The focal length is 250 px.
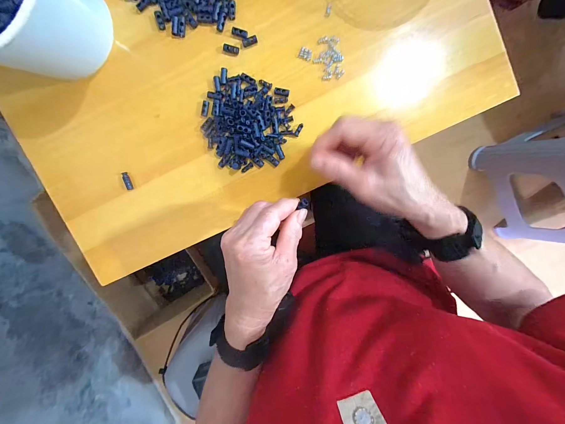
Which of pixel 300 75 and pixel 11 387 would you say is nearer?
pixel 300 75

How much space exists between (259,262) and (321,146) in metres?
0.122

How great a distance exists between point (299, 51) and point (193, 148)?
6.93 inches

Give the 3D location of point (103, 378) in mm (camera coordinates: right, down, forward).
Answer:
(-569, 529, 785)

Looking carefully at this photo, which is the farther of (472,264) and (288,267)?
(472,264)

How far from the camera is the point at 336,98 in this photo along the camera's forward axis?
0.996ft

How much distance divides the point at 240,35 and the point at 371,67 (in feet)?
0.536

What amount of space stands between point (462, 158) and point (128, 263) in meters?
0.947

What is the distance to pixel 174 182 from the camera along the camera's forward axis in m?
0.334

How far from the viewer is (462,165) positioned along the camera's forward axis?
804mm

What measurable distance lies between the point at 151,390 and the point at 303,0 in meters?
1.194

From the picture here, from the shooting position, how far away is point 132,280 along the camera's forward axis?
79.9 centimetres

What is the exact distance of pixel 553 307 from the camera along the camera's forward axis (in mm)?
225

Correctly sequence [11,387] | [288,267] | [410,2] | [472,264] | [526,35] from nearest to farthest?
[288,267] < [472,264] < [410,2] < [11,387] < [526,35]

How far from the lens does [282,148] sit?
31.2cm

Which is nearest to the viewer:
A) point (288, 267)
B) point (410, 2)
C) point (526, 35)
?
point (288, 267)

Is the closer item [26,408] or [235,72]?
[235,72]

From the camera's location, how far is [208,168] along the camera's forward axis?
326 mm

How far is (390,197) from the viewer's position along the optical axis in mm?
222

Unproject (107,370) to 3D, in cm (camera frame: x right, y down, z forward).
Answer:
(-57.1, 51.6, 80.7)

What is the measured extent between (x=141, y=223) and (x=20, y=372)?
660 millimetres

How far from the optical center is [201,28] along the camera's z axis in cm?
29.7

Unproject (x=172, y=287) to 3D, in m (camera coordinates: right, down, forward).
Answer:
(-0.395, 0.268, 0.883)
